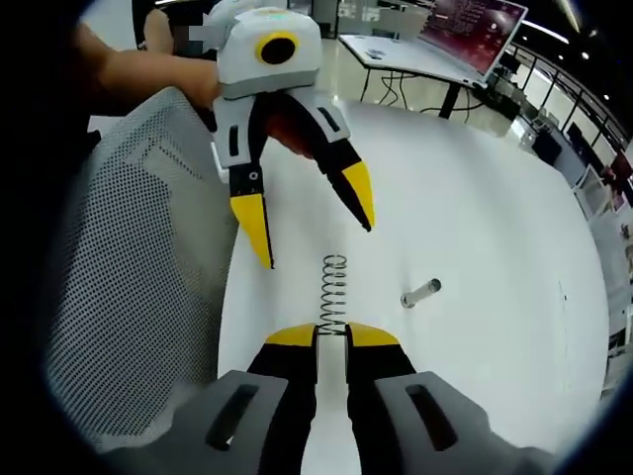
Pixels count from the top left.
> From the camera's viewpoint, is the spot at pixel (325, 361) closer in than the thin coiled steel spring at (335, 282)? Answer yes or no.
yes
> What's the range from the camera to the spot at pixel (173, 251), in millimeters? Tell me briefly.
169 millimetres.
> Give an estimate of the distance between the spot at pixel (361, 267) and the thin coiled steel spring at (335, 282). (in millimeters) Tell me briefly.
Best guess: 32 millimetres.
